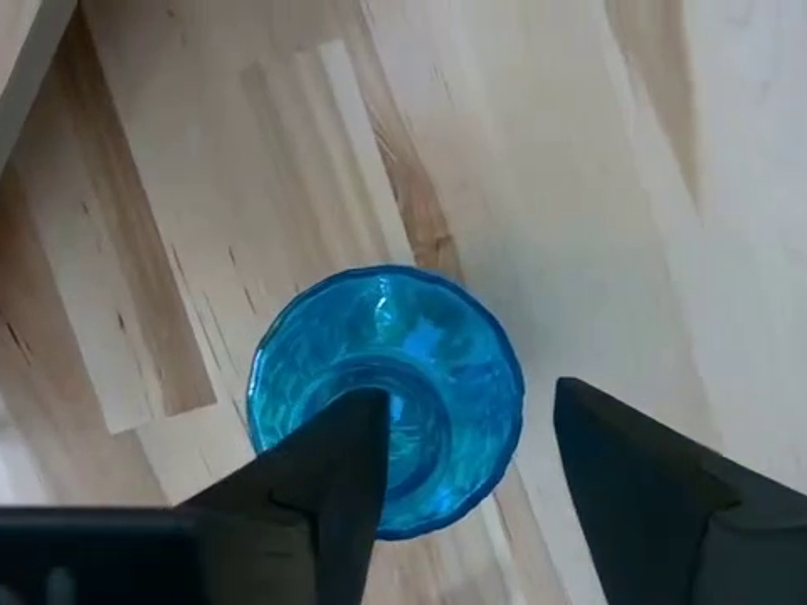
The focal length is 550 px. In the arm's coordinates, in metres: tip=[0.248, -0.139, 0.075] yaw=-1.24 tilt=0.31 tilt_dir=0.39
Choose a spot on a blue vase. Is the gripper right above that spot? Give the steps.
Blue vase: pixel (387, 330)
Spot straight below the gripper: (477, 391)
Gap right in the image ≈ -0.019 m
Gap up in the image ≈ 0.014 m
Image right, in the arm's axes = (cos(yaw), sin(yaw)) = (cos(-1.24), sin(-1.24)) = (0.325, -0.946)
Image up, in the arm's axes = (-sin(yaw), cos(yaw)) = (0.946, 0.325)
Move = gap right · image right + gap up · image up = -0.019 · (0.325, -0.946) + 0.014 · (0.946, 0.325) = (0.007, 0.023) m
Target = tip + move = (0.248, -0.139) + (0.007, 0.023) = (0.255, -0.116) m
Length of the move = √(0.007² + 0.023²) = 0.024 m
Lined up (within 0.02 m)? 0.024 ≥ 0.02, so no
